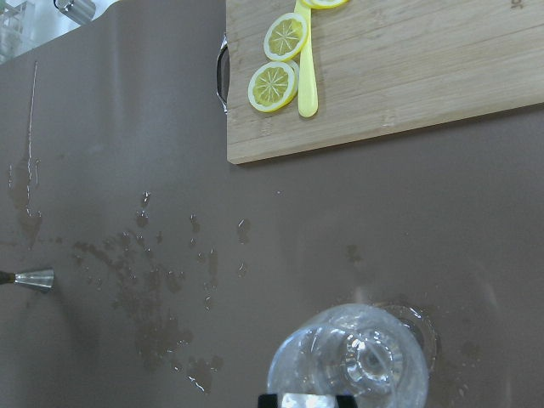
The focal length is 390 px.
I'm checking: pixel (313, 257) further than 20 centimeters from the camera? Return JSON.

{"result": true}

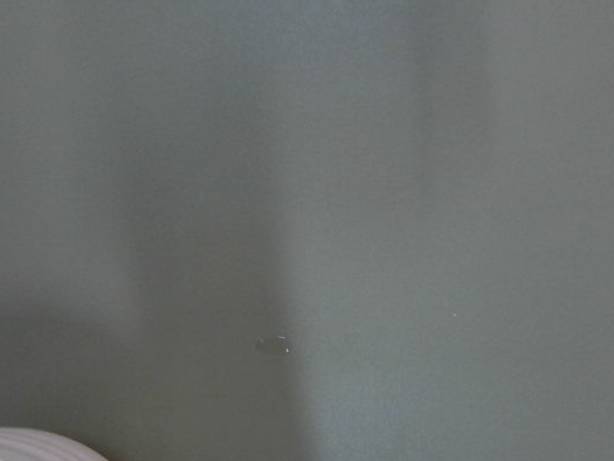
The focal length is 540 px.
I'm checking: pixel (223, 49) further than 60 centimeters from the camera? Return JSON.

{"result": false}

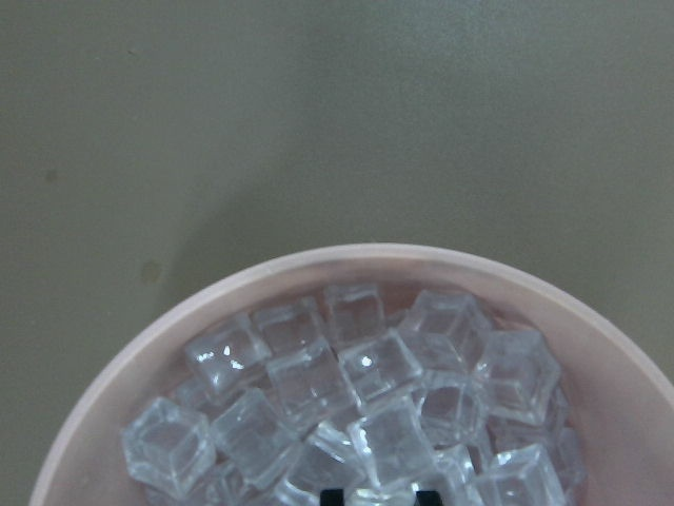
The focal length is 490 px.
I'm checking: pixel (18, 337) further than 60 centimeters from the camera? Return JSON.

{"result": false}

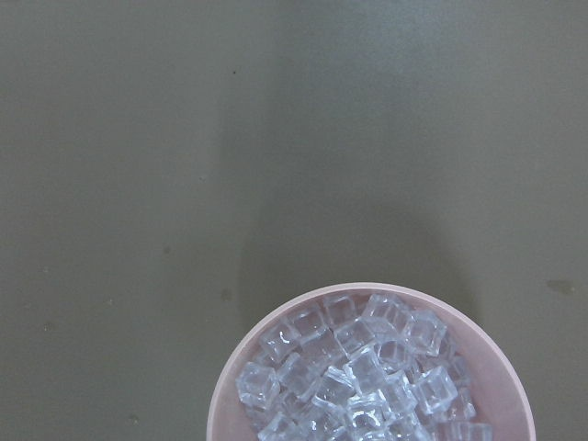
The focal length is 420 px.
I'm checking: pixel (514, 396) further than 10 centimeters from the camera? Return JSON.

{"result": true}

